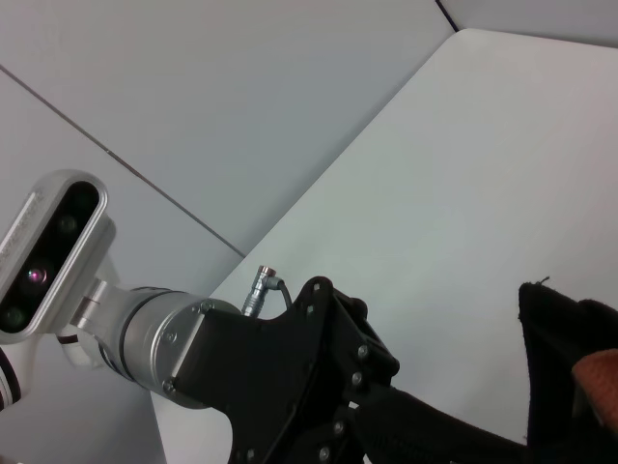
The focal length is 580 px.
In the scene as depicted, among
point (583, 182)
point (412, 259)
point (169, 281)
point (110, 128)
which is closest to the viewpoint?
point (583, 182)

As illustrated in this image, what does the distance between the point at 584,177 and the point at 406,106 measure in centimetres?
28.7

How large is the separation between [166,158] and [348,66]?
0.823 ft

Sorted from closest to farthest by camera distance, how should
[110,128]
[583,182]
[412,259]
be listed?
[583,182]
[412,259]
[110,128]

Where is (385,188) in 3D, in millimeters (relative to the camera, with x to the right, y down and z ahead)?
(78, -50, 646)

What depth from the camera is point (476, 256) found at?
501 millimetres

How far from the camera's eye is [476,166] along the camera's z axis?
57.0 cm

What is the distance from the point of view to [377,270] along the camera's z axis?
57.6 centimetres

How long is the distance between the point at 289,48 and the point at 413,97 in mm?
163

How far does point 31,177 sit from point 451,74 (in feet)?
1.60

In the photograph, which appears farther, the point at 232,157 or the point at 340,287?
the point at 232,157

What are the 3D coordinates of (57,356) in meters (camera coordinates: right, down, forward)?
(-0.318, 0.152, 0.729)

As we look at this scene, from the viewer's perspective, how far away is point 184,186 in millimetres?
707

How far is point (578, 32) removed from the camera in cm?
58.1

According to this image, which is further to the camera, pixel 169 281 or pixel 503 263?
pixel 169 281

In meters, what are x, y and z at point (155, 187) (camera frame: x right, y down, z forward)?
(-0.189, -0.055, 0.695)

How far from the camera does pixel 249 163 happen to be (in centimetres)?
73.1

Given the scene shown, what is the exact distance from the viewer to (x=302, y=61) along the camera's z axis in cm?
70.6

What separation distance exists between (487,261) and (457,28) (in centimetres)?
40.0

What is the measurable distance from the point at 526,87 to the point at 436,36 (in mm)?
212

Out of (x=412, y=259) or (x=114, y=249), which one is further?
(x=114, y=249)

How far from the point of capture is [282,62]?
696mm

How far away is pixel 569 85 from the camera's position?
553mm
